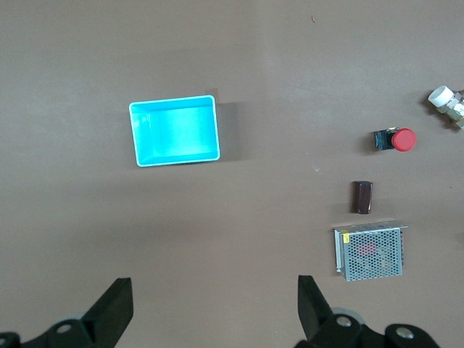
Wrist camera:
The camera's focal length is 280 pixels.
true distance the white-capped fitting near (442, 94) to the red button near (403, 141) - 12.6 cm
width across the red button - 3.9 cm
